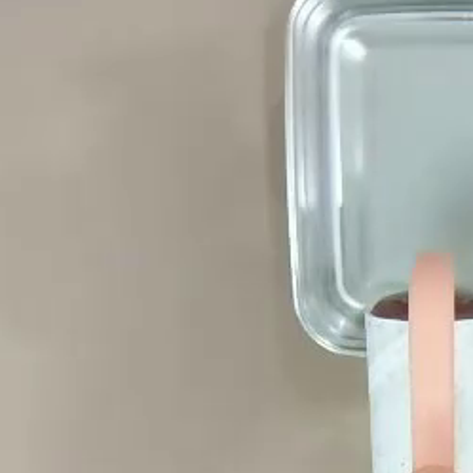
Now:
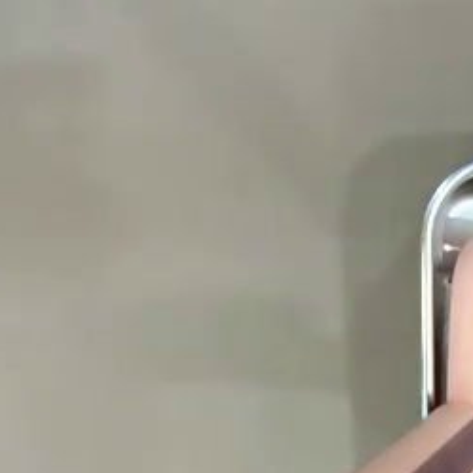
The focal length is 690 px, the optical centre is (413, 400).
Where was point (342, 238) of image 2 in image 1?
[264, 63]
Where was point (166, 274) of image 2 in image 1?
[141, 96]
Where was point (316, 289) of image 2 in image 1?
[244, 101]
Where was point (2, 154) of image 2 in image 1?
[37, 22]
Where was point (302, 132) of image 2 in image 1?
out of view
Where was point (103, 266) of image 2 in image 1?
[99, 93]
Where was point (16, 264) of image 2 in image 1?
[41, 97]
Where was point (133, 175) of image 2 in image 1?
[123, 29]
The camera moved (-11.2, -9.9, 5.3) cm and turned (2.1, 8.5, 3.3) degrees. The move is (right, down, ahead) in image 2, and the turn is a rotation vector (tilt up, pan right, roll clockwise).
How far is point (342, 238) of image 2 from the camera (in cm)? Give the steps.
Match in image 1: (264, 63)
Lens distortion: too large to triangulate
Depth by eye: about 27.7 cm
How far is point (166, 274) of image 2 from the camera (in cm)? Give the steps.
Match in image 1: (141, 96)
Lens distortion: too large to triangulate
Depth by eye: about 27.5 cm
